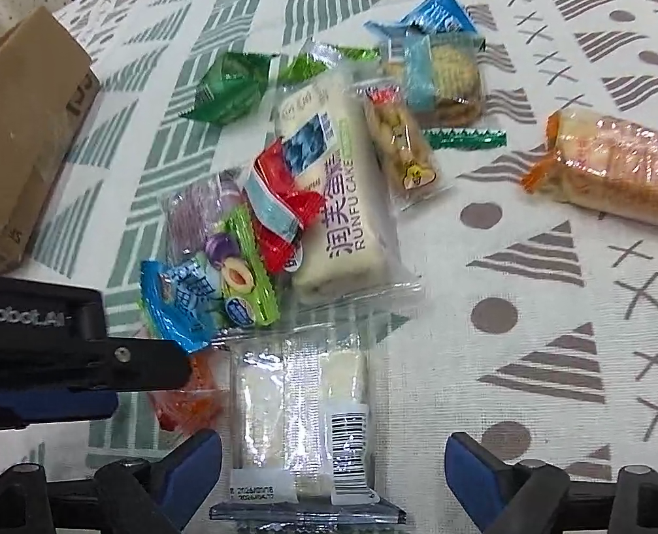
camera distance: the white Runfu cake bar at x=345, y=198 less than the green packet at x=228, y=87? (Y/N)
Y

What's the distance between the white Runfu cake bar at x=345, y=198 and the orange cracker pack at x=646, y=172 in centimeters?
Just about 11.9 cm.

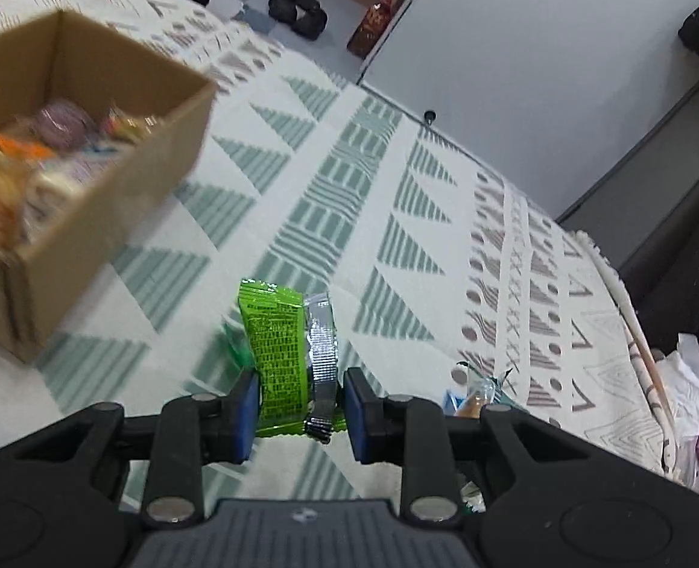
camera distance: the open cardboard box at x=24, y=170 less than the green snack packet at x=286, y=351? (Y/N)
N

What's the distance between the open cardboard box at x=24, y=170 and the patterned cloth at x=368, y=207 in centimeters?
Just about 31.1 cm.

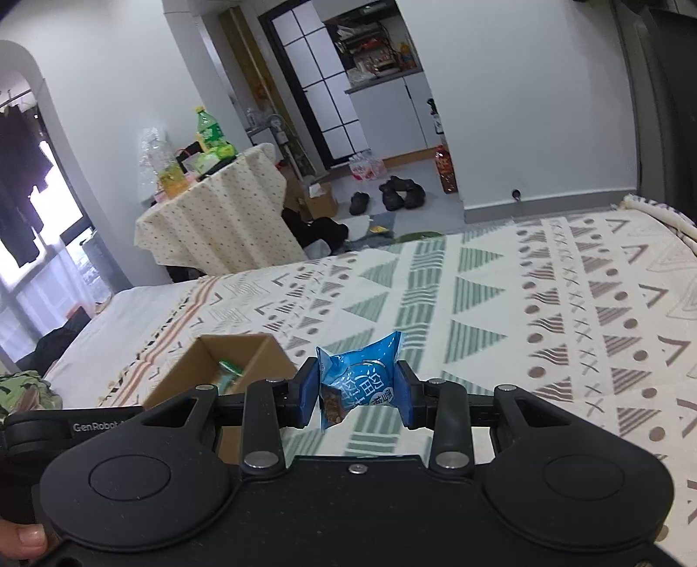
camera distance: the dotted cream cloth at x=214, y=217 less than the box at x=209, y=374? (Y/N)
N

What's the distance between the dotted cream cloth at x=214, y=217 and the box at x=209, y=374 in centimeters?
Just about 62.1 cm.

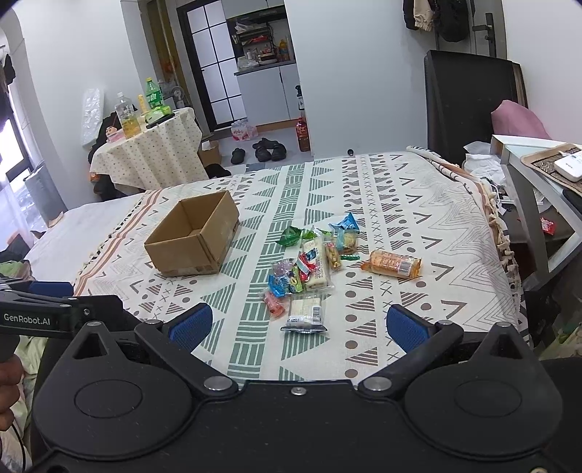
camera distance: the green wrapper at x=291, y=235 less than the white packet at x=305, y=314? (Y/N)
N

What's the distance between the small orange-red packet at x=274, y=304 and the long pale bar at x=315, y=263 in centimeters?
Just about 10.5 cm.

